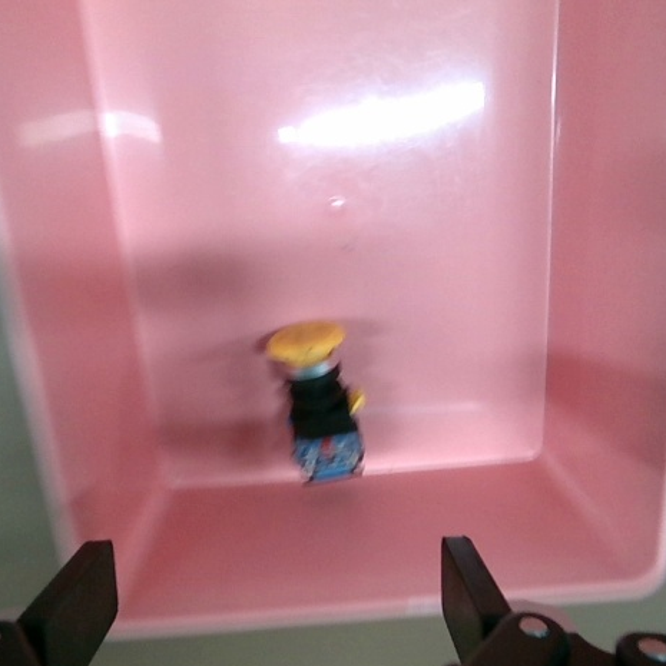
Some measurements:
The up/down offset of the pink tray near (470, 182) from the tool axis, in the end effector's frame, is 12.7 cm up.
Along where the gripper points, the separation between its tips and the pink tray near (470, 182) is 12.7 cm.
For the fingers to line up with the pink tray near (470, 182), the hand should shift 8.9 cm to the right.
